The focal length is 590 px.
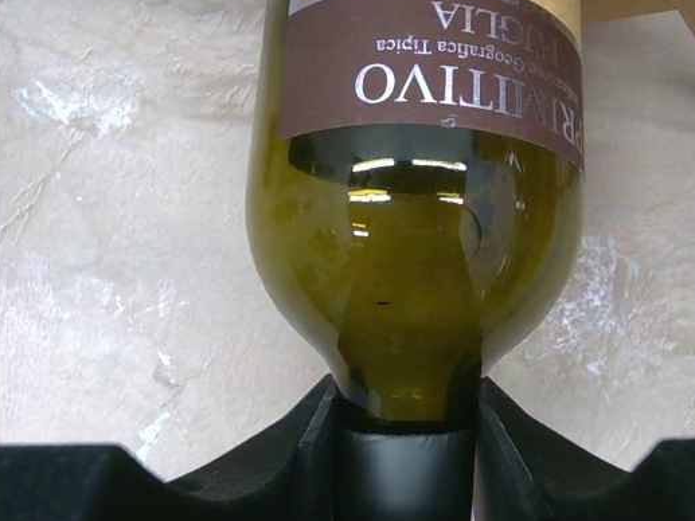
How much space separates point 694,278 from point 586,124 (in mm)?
77

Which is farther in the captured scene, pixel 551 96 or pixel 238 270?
pixel 238 270

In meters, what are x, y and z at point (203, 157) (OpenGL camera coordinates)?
(-0.055, 0.040, -0.233)

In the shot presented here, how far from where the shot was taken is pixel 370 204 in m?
0.102

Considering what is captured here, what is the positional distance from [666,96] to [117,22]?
8.87 inches

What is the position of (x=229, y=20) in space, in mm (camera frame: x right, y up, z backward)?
(-47, 96, -237)

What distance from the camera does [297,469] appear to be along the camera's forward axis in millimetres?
86

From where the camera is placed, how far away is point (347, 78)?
104 millimetres

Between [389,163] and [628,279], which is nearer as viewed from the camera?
[389,163]

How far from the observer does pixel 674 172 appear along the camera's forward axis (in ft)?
0.740

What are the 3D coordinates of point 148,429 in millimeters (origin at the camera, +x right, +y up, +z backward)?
(-72, -62, -225)

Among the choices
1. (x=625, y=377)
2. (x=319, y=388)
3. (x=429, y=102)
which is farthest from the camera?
(x=625, y=377)

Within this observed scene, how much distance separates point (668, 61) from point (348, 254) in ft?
0.662

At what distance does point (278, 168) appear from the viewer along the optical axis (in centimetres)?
11.2

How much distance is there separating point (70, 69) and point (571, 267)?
0.209 meters

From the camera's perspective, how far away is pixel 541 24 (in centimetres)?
10.8

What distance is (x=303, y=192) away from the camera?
10.8 centimetres

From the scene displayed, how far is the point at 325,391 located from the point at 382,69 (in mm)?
67

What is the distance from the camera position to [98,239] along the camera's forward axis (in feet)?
0.759

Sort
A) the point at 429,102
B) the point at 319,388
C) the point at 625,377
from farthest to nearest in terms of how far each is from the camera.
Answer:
the point at 625,377, the point at 319,388, the point at 429,102

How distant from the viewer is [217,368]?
22.6 cm
